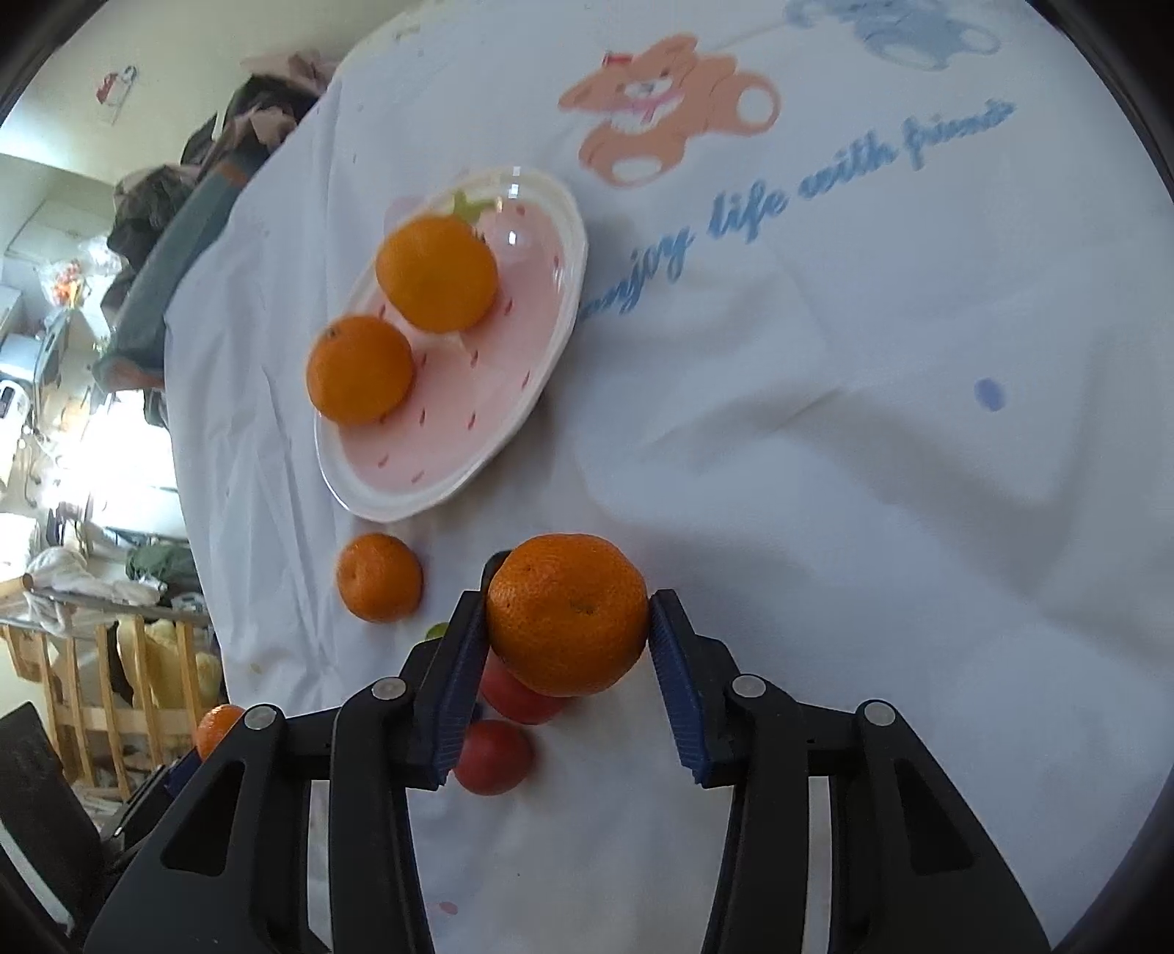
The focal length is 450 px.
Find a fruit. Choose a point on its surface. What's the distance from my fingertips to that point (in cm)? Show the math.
Where the fingertips would meet: pixel (573, 613), depth ≈ 12.9 cm
Fruit: pixel (564, 601), depth ≈ 10.7 cm
Ahead = object depth − fingertip depth = 10.7 − 12.9 = -2.2 cm
Right of the fingertips ≈ -0.2 cm
Down from the fingertips ≈ -0.9 cm
Straight-line distance = √(ahead² + right² + down²) = √((-2.2)² + (-0.2)² + (-0.9)²) = 2.4 cm
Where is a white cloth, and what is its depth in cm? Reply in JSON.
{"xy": [882, 432], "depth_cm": 10.5}
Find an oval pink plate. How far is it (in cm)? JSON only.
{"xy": [478, 385], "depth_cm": 21.2}
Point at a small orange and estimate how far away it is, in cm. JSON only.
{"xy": [434, 269], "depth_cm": 17.9}
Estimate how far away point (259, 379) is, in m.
0.339
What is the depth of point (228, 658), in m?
0.285
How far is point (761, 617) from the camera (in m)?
0.119
